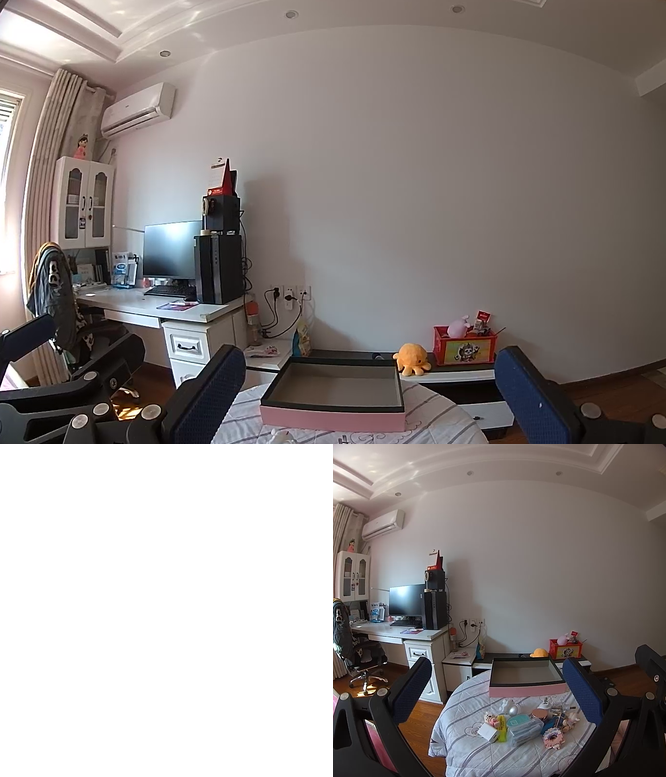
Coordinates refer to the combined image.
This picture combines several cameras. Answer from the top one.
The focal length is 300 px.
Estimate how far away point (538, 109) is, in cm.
161.1
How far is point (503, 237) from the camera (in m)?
1.679
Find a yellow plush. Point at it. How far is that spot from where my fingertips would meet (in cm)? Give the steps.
Where the fingertips would meet: pixel (370, 345), depth ≈ 12.9 cm
Yellow plush: pixel (413, 358), depth ≈ 144.3 cm
Ahead = object depth − fingertip depth = 144.3 − 12.9 = 131.4 cm
Right of the fingertips ≈ 22.4 cm
Down from the fingertips ≈ 44.2 cm
Distance = √(ahead² + right² + down²) = √(131.4² + 22.4² + 44.2²) = 140.4 cm
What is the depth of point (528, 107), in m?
1.615
